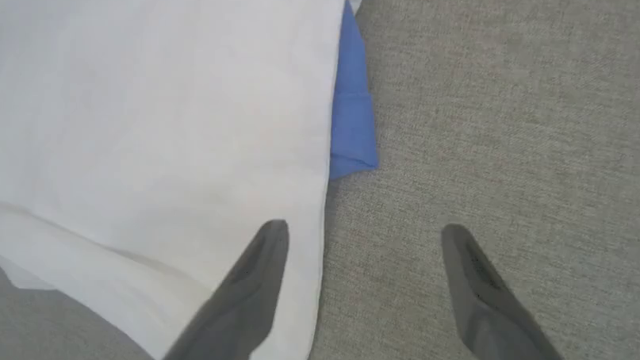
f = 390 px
Which is nearest the camera out of the spot at x=89, y=112 and the spot at x=281, y=116?
Options: the spot at x=89, y=112 | the spot at x=281, y=116
Answer: the spot at x=281, y=116
Which is nearest the camera out of the spot at x=630, y=358 and the spot at x=197, y=251?
Options: the spot at x=630, y=358 | the spot at x=197, y=251
Answer: the spot at x=630, y=358
Which is nearest the camera out of the spot at x=360, y=206 and the spot at x=120, y=202?
Options: the spot at x=120, y=202 | the spot at x=360, y=206
Answer: the spot at x=360, y=206
Roughly how far is the spot at x=147, y=342 from the spot at x=281, y=116 in the actual scene?
Options: 5.4 centimetres | 11.1 centimetres
Answer: 11.1 centimetres
